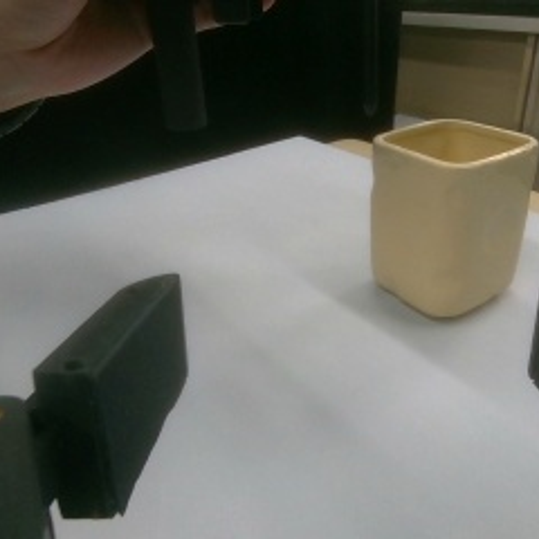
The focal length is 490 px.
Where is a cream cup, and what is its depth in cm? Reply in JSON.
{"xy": [452, 214], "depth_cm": 28.3}
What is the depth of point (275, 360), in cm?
30.1
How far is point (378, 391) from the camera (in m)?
0.275
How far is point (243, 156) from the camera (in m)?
0.642
